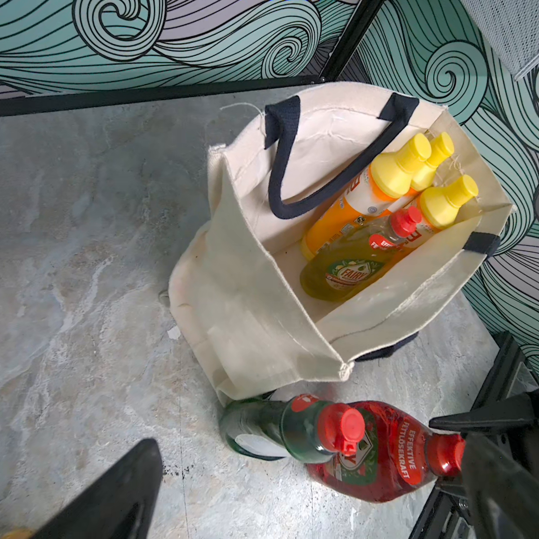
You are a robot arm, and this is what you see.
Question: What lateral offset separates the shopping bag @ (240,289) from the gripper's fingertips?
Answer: 5.0 cm to the left

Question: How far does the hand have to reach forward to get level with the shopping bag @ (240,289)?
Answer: 12.6 cm

